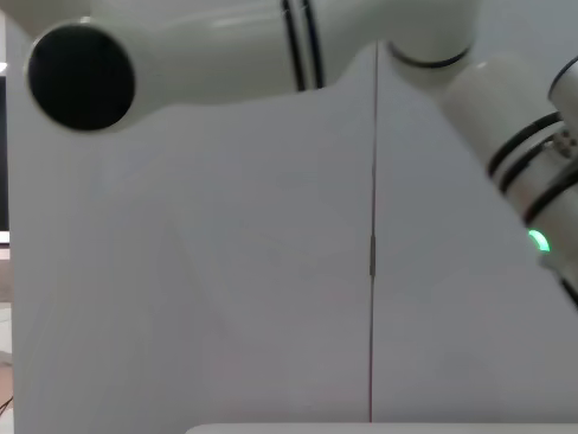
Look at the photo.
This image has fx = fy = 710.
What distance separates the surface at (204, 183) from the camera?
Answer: About 77.1 cm
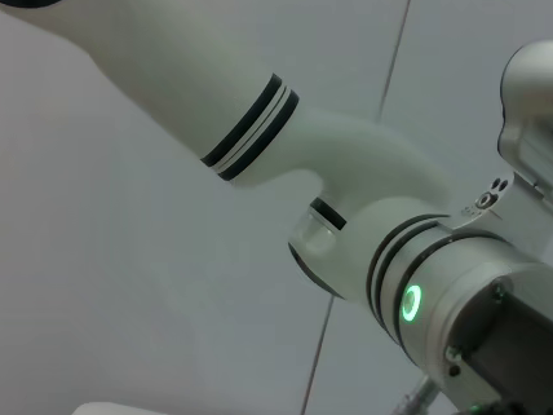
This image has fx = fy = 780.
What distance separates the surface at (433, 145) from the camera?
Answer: About 69.4 cm
